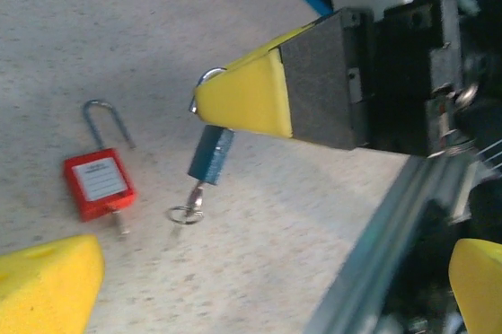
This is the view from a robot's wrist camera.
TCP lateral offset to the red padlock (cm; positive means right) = -12.8
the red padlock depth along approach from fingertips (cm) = 13.9
